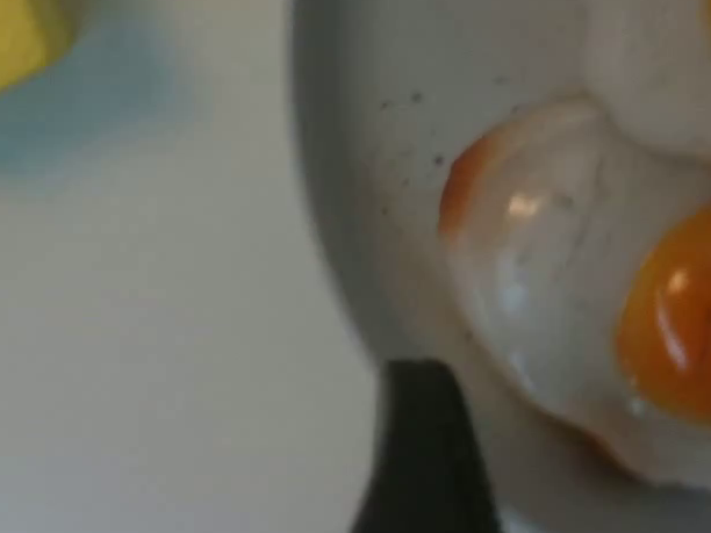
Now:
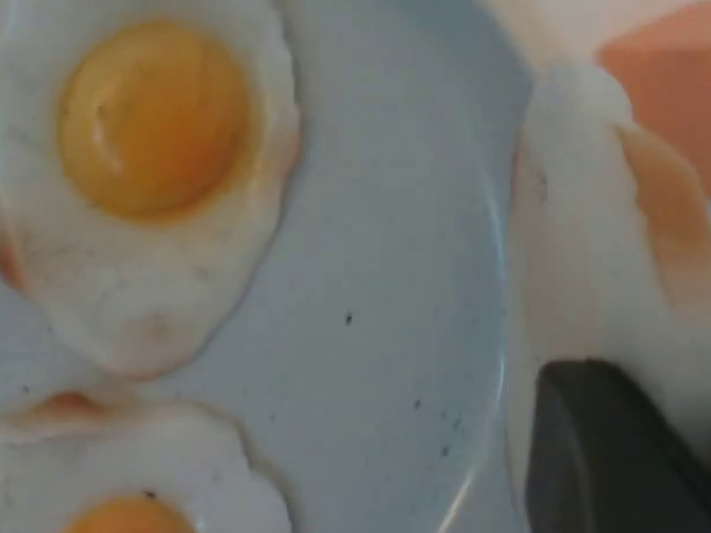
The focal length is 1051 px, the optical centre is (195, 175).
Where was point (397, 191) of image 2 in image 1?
out of view
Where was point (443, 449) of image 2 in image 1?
out of view
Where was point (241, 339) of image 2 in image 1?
out of view
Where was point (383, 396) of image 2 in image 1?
out of view
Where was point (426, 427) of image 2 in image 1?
out of view
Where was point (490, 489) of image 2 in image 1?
out of view
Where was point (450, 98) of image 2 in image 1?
out of view
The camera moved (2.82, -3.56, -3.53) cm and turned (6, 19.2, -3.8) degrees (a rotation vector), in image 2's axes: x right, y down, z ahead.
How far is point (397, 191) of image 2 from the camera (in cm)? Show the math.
Match in image 1: out of view, so can't triangulate
Depth ≈ 27.6 cm
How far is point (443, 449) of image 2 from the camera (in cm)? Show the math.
Match in image 1: out of view, so can't triangulate
Depth ≈ 29.1 cm
